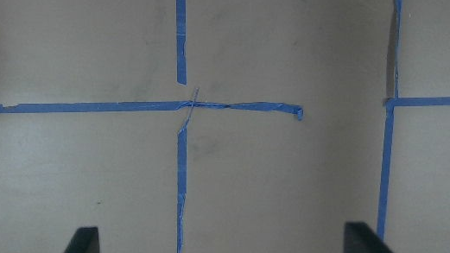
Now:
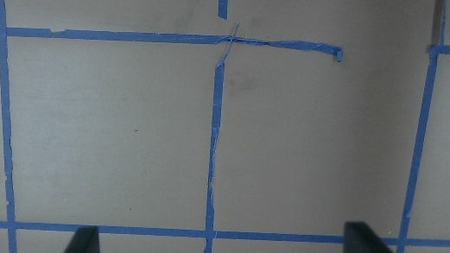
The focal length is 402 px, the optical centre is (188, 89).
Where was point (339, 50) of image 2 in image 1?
[300, 109]
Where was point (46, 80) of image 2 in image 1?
out of view
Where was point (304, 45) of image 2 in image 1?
[265, 106]
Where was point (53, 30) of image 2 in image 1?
[4, 105]
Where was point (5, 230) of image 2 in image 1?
out of view
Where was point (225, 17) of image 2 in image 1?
[184, 83]
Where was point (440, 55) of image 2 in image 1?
[395, 108]
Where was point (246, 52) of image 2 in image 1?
[208, 116]
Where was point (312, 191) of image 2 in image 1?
[283, 250]
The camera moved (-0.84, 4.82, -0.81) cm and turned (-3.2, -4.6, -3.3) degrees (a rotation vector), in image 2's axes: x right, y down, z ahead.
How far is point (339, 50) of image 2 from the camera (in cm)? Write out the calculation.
In image 1: (300, 109)
Lens distortion: small
Corrected for the turn = (300, 109) rotated by (3.2, 4.6, 3.3) degrees = (335, 94)
Shift in y = 94 − 50 = 44 px
Pixels from centre = 94 − 89 = 5 px
Depth = (focal length × move down − pixels from centre × move ahead) / shift = (402 × 4.82 − 5 × (-0.81)) / 44 = (1937.64 − (-4.05)) / 44 = 1941.69 / 44 = 44.1 cm
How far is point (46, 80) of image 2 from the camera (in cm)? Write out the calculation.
In image 1: out of view, so can't triangulate
Depth by eye ≈ 45.7 cm
